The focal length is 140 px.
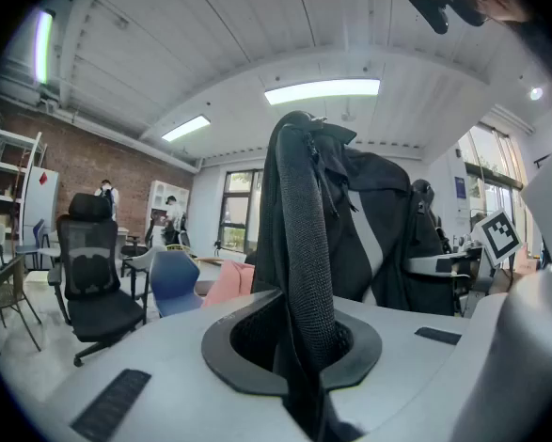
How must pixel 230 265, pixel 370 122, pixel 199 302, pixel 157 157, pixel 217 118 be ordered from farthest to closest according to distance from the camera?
pixel 157 157 → pixel 217 118 → pixel 370 122 → pixel 199 302 → pixel 230 265

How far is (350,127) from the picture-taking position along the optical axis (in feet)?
6.434

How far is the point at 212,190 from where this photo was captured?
12.170 feet

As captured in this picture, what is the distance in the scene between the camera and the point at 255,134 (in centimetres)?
253.1

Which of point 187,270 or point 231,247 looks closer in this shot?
point 187,270

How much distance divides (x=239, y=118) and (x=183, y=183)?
2.698 m

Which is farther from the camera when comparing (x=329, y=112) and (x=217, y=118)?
(x=217, y=118)

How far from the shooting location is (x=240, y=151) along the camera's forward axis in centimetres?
332.6

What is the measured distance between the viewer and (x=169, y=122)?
207.2cm

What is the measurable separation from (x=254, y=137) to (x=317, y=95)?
70.63 inches

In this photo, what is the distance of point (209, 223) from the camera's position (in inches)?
142.44

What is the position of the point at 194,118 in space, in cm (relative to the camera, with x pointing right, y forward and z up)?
(-122.4, 168.2, 150.1)

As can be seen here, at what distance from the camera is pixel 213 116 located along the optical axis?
2027mm

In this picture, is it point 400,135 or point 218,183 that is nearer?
point 400,135

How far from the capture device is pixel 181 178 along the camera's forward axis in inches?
143.28

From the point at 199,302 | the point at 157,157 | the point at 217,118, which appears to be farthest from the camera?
the point at 157,157

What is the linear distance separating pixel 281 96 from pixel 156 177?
11.601ft

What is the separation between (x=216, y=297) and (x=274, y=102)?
1913 mm

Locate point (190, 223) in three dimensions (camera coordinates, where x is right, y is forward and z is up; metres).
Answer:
(-2.525, 3.871, -0.070)

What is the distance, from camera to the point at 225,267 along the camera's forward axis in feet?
2.711

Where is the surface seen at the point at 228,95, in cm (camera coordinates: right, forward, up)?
(-70.4, 158.7, 178.5)

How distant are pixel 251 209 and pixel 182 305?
2.732 metres

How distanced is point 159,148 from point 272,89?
11.552ft
